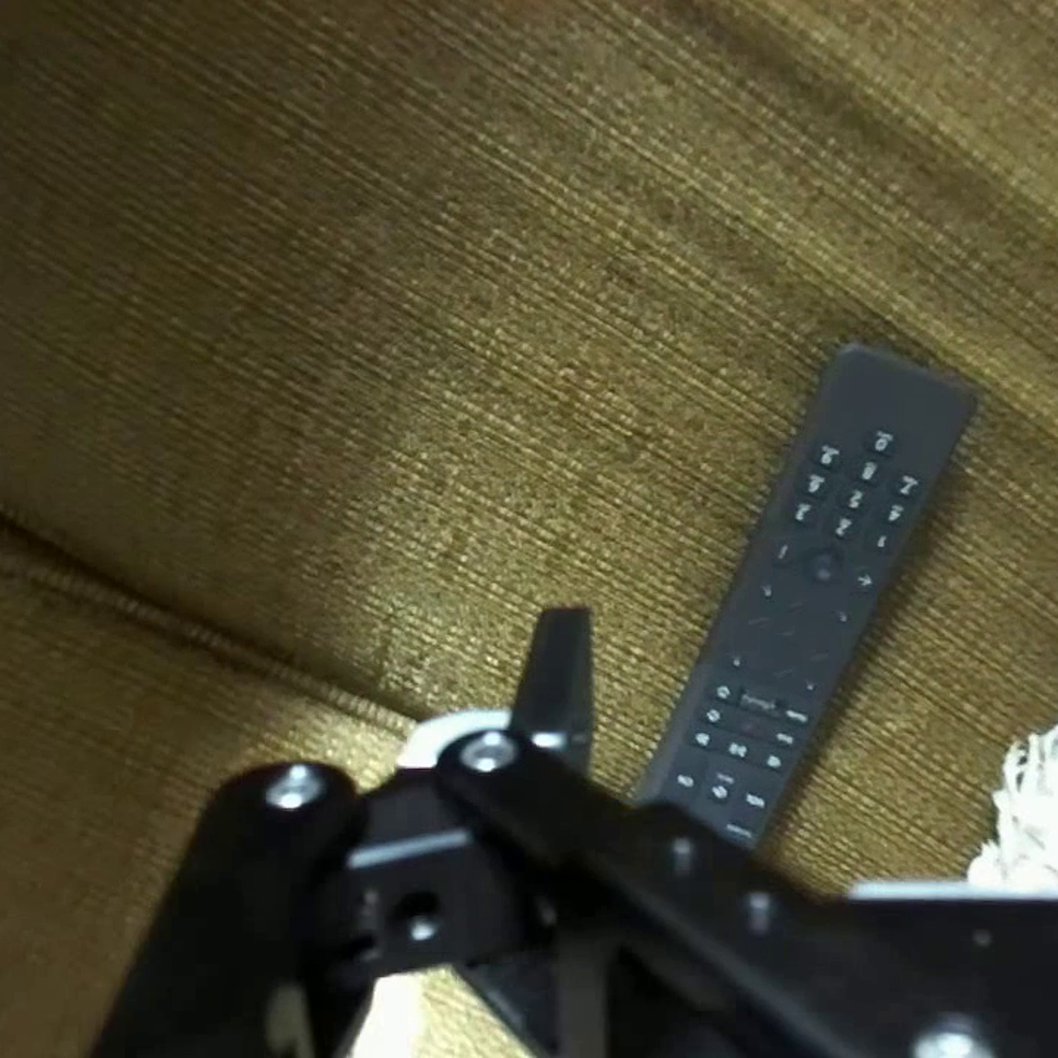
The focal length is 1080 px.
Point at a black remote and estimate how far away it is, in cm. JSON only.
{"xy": [813, 587], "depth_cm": 34.1}
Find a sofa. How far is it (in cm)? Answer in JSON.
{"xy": [313, 294], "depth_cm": 31.5}
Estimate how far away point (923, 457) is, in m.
0.33
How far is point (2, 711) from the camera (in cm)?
34.5
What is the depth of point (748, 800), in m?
0.36
